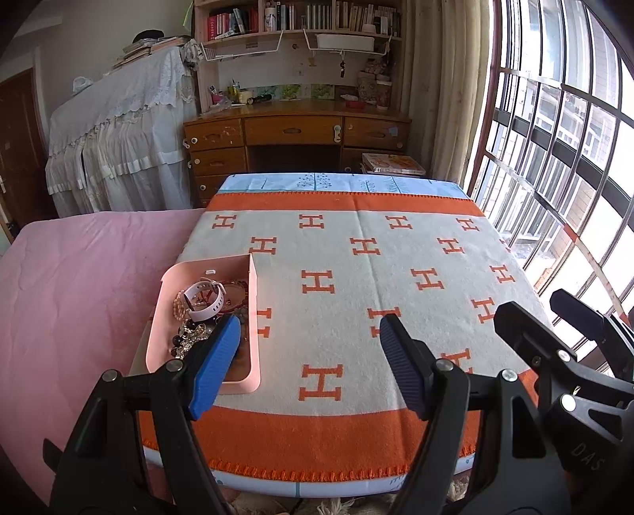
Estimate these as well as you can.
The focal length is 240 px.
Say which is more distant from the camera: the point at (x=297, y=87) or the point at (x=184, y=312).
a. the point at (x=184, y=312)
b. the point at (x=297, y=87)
b

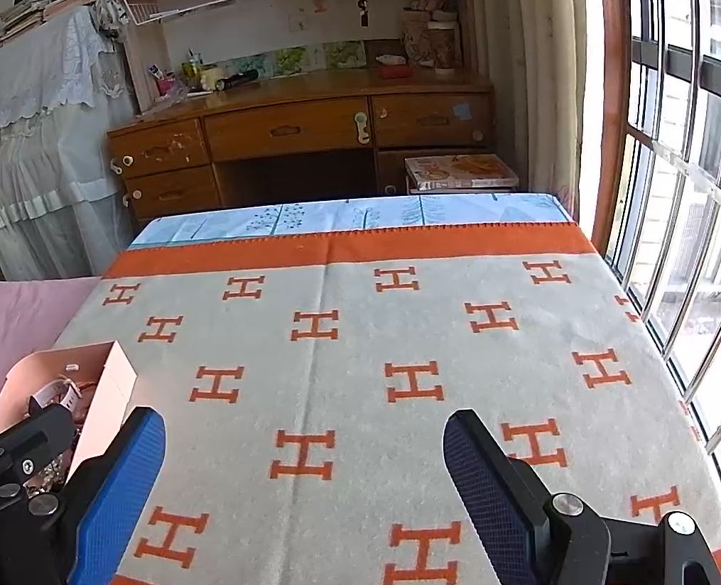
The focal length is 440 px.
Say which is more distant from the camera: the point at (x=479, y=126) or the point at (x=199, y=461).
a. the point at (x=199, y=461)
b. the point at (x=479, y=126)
b

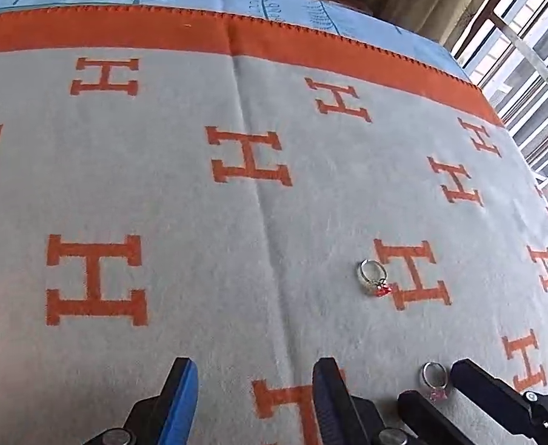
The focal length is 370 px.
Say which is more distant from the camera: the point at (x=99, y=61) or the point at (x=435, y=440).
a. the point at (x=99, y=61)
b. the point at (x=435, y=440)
a

